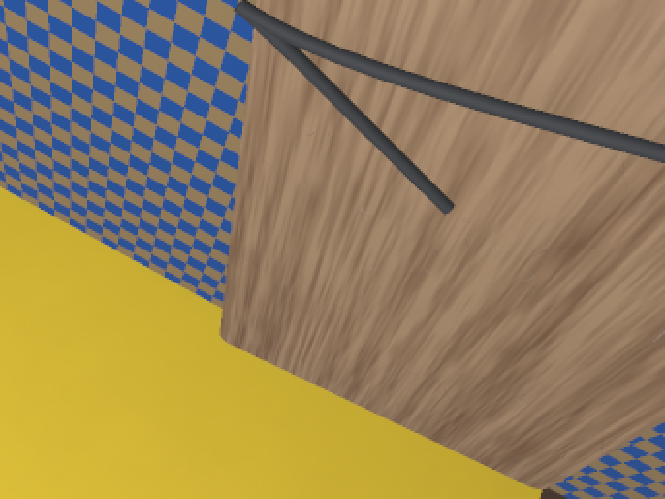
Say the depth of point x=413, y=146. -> 28.6 cm
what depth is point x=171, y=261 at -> 44.0 cm
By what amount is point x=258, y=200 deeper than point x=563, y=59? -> 12.2 cm
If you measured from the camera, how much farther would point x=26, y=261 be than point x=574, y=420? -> 29.7 cm
